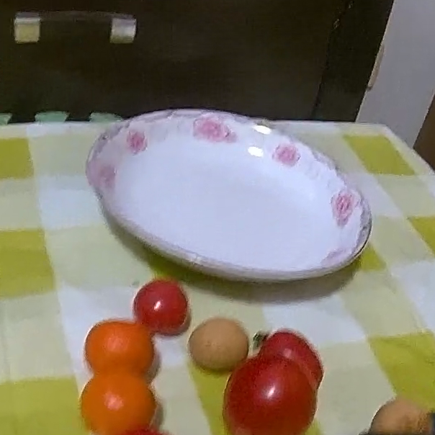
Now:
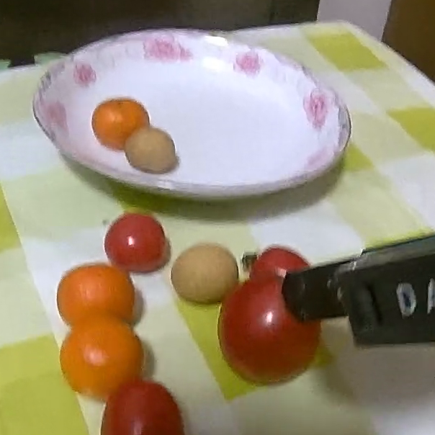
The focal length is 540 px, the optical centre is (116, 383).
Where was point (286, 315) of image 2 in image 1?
[286, 393]
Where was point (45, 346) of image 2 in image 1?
[66, 385]
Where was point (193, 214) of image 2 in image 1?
[216, 289]
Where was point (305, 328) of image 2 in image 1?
[301, 407]
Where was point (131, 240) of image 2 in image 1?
[158, 305]
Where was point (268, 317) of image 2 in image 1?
[269, 392]
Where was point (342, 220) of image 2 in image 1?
[349, 313]
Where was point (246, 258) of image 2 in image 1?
[258, 337]
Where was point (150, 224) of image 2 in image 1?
[177, 292]
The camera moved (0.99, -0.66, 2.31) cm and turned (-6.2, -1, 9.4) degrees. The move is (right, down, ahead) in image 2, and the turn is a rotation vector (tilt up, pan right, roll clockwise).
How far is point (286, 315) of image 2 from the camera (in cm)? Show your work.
In image 1: (286, 393)
Lens distortion: too large to triangulate
Depth: about 19.6 cm
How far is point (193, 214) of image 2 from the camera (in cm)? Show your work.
In image 1: (216, 289)
Lens distortion: too large to triangulate
Depth: about 27.2 cm
